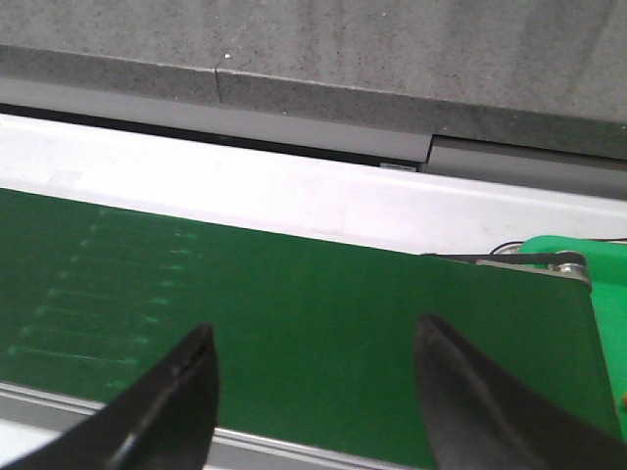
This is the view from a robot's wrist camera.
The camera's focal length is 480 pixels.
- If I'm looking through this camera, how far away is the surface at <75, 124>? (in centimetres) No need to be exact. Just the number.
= 57
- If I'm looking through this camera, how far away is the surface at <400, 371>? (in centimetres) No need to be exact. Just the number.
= 29
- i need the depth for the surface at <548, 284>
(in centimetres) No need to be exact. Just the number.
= 34
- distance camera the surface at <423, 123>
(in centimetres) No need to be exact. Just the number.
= 47
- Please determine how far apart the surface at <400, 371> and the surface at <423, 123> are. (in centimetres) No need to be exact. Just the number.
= 27
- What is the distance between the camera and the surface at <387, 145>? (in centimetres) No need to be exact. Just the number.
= 52
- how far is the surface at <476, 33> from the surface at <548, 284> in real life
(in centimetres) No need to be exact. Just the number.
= 33
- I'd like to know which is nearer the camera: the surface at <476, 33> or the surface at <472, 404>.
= surface at <472, 404>
